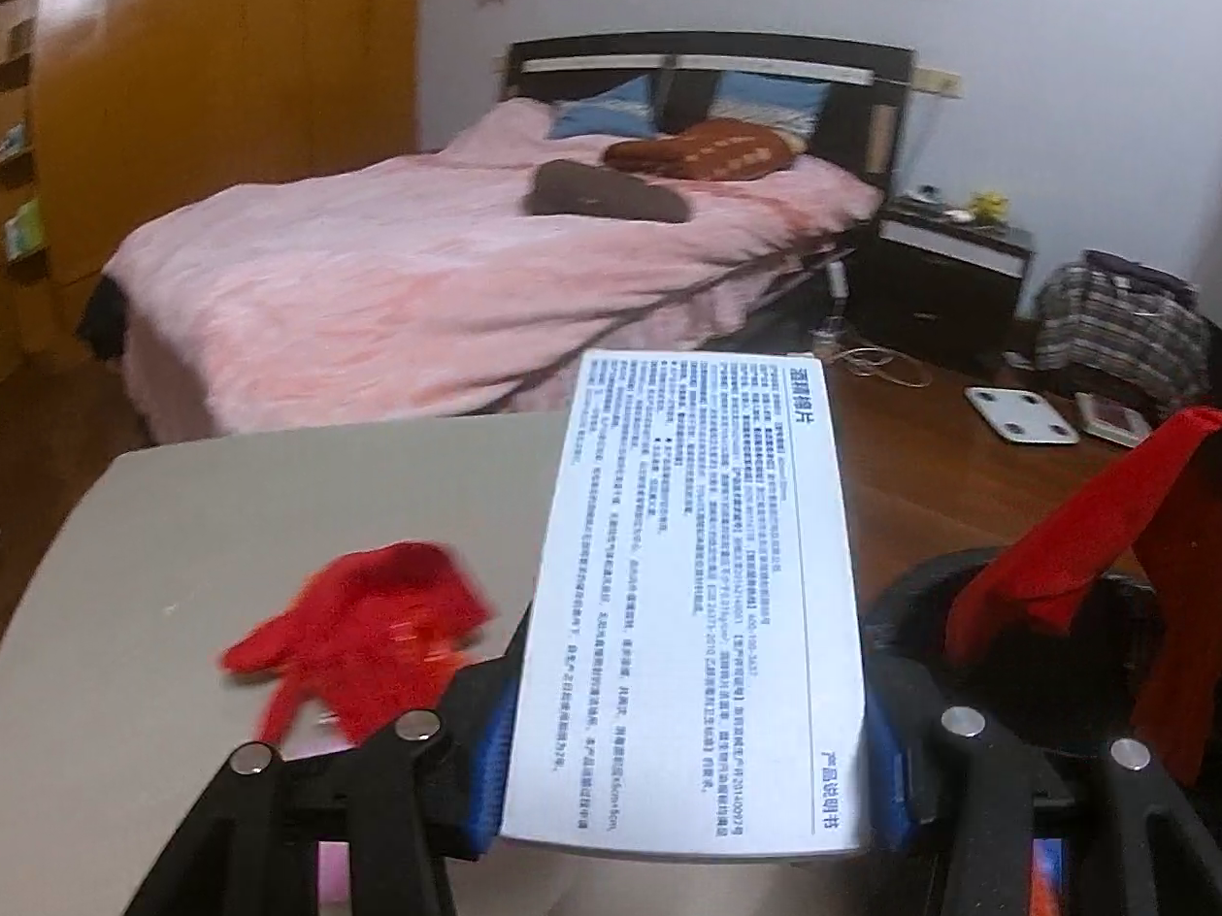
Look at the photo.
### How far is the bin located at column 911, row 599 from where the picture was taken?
0.317 m

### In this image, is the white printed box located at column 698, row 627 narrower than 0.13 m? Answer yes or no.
Yes

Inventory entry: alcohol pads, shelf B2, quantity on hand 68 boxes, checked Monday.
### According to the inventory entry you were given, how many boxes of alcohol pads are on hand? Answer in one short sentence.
There are 68 boxes of alcohol pads on hand.

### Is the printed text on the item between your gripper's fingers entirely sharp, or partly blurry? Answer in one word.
Blurry

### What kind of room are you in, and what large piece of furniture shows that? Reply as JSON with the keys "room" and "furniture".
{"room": "bedroom", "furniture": "bed"}

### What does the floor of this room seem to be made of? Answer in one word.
Wood

